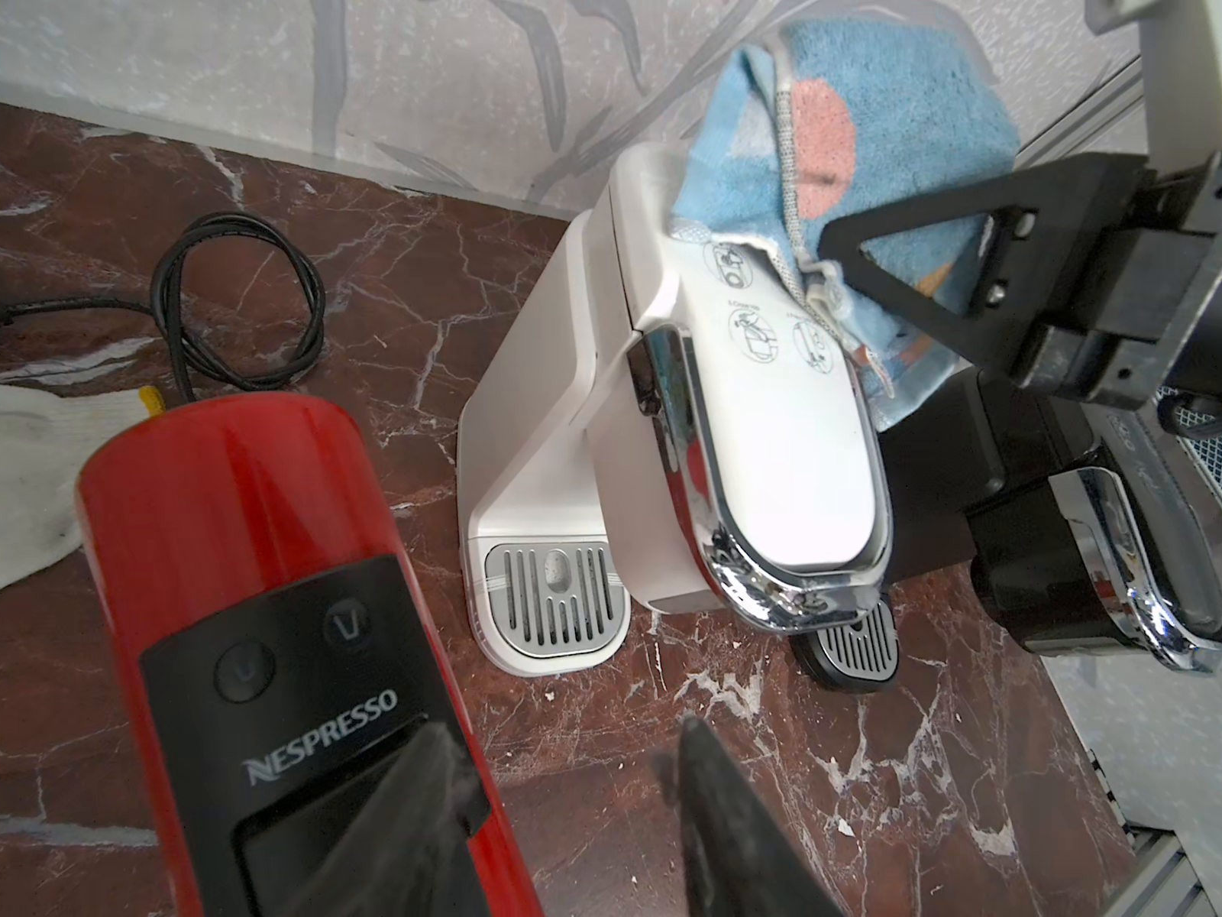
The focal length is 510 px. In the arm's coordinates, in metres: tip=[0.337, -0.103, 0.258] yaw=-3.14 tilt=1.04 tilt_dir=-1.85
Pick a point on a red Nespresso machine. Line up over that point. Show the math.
Red Nespresso machine: pixel (248, 539)
Where the gripper would land: (382, 756)
Offset right in the picture: about -0.066 m
Offset up in the picture: about 0.044 m
Picture right, in the arm's axes = (cos(yaw), sin(yaw)) = (cos(-3.14), sin(-3.14)) = (-1.000, -0.002)
Picture up, in the arm's axes = (-sin(yaw), cos(yaw)) = (0.002, -1.000)
Move = offset right * picture right + offset up * picture up = -0.066 * (-1.000, -0.002) + 0.044 * (0.002, -1.000) = (0.066, -0.044) m
Target = tip + move = (0.337, -0.103) + (0.066, -0.044) = (0.403, -0.147) m
Distance to move = sqrt(0.066^2 + (-0.044)^2) = 0.079 m
Lined up before the move (within 0.02 m)? 0.079 >= 0.02, so no
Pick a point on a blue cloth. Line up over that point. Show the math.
Blue cloth: pixel (892, 134)
Where the gripper would land: (382, 756)
Offset right in the picture: about 0.114 m
Offset up in the picture: about 0.189 m
Picture right, in the arm's axes = (cos(yaw), sin(yaw)) = (cos(-3.14), sin(-3.14)) = (-1.000, -0.002)
Picture up, in the arm's axes = (-sin(yaw), cos(yaw)) = (0.002, -1.000)
Move = offset right * picture right + offset up * picture up = 0.114 * (-1.000, -0.002) + 0.189 * (0.002, -1.000) = (-0.114, -0.189) m
Target = tip + move = (0.337, -0.103) + (-0.114, -0.189) = (0.223, -0.292) m
Distance to move = sqrt((-0.114)^2 + (-0.189)^2) = 0.221 m
Lined up before the move (within 0.02 m)? 0.221 >= 0.02, so no
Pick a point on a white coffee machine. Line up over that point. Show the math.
White coffee machine: pixel (773, 429)
Where the gripper would land: (382, 756)
Offset right in the picture: about 0.087 m
Offset up in the picture: about 0.093 m
Picture right, in the arm's axes = (cos(yaw), sin(yaw)) = (cos(-3.14), sin(-3.14)) = (-1.000, -0.002)
Picture up, in the arm's axes = (-sin(yaw), cos(yaw)) = (0.002, -1.000)
Move = offset right * picture right + offset up * picture up = 0.087 * (-1.000, -0.002) + 0.093 * (0.002, -1.000) = (-0.087, -0.093) m
Target = tip + move = (0.337, -0.103) + (-0.087, -0.093) = (0.250, -0.196) m
Distance to move = sqrt((-0.087)^2 + (-0.093)^2) = 0.127 m
Lined up before the move (within 0.02 m)? 0.127 >= 0.02, so no
